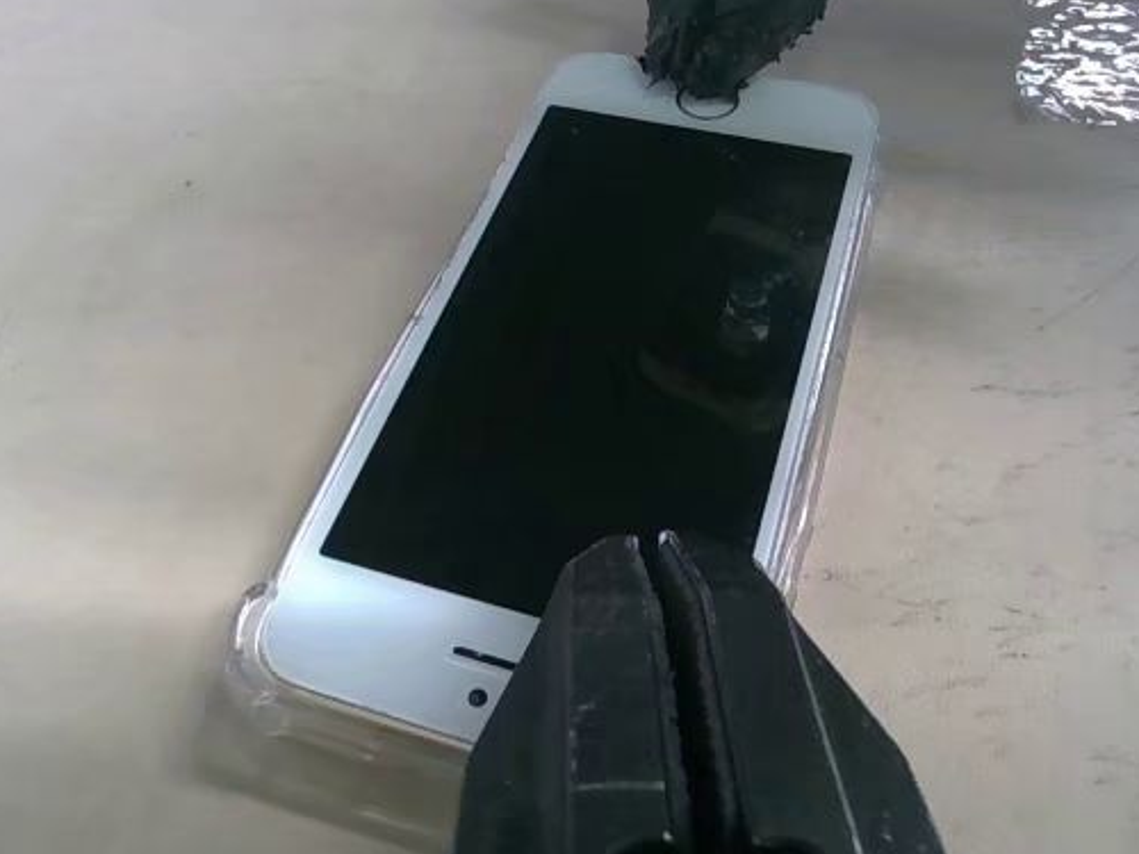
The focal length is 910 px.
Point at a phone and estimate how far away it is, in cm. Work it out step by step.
Pixel: (611, 365)
Edge pixels: (418, 311), (805, 510)
Span in the image = sqrt((805 - 418)**2 + (510 - 311)**2) = 435 px
Real span ~ 6.3 cm
Distance = focal length * real span / span in the image = 910 * 6.3 / 435 = 13.2 cm
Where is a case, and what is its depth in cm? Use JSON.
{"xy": [390, 775], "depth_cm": 10.1}
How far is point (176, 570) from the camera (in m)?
0.118
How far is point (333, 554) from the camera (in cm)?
11.0
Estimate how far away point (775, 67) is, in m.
0.171
